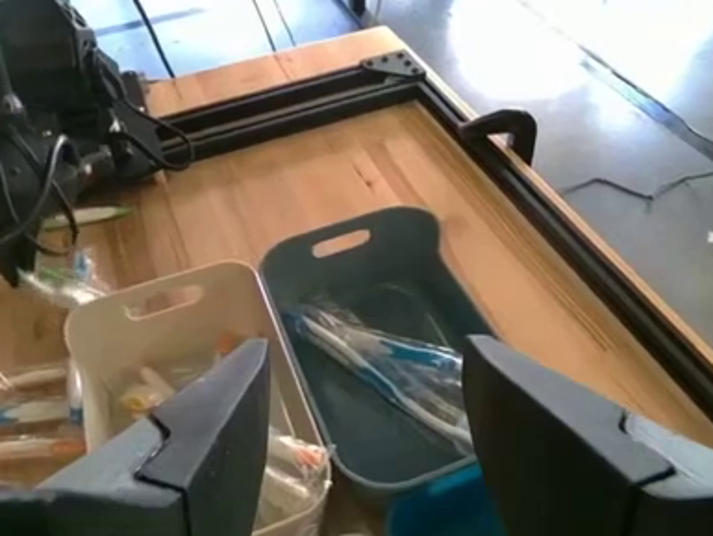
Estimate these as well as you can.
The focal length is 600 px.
Operator: From where this photo was taken, how far away is the surface at [462, 446] in inches? Just the number.
Robot: 15.4
Operator: How much further from the lens than the surface at [693, 221] is the surface at [186, 65] in inches? Just the number.
Robot: 23.5
Operator: Compute the depth of the surface at [613, 375] in camera coordinates. Measure in inches. Just the number.
Robot: 17.9
Operator: camera to the surface at [393, 173] distance pls
Measure in inches. Just the number.
Robot: 24.3
Operator: Please report the distance between the lens and the surface at [495, 216]. Measure in inches. Just the number.
Robot: 22.5
Operator: What depth would a depth sensor at the camera report for the surface at [19, 127] in inches? Just the number.
Robot: 15.4
Operator: How far is it from the surface at [393, 173] over to the surface at [19, 127] in inches? Just the number.
Robot: 13.8
